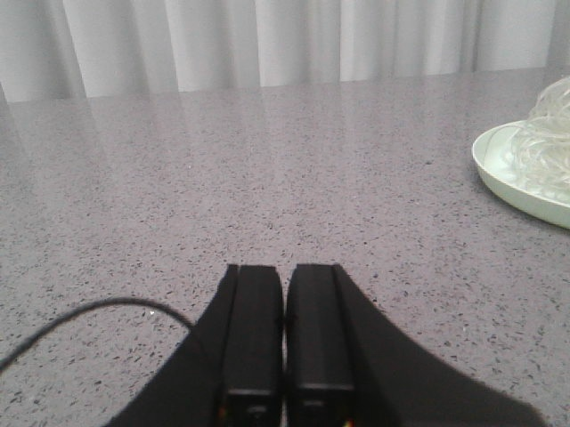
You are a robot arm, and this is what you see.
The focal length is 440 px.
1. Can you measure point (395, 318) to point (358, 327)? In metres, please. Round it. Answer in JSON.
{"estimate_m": 0.14}
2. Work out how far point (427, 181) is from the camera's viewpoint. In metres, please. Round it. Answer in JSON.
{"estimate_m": 0.34}
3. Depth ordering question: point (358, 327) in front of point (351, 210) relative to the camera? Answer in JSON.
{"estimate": true}
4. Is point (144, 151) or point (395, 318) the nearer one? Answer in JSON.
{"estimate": "point (395, 318)"}
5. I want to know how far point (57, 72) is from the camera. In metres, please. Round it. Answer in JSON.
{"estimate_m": 0.70}
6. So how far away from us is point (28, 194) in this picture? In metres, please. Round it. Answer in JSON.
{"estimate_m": 0.38}
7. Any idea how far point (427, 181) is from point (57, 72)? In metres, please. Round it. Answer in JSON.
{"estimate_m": 0.63}
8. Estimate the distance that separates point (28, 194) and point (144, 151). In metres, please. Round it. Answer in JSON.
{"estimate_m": 0.12}
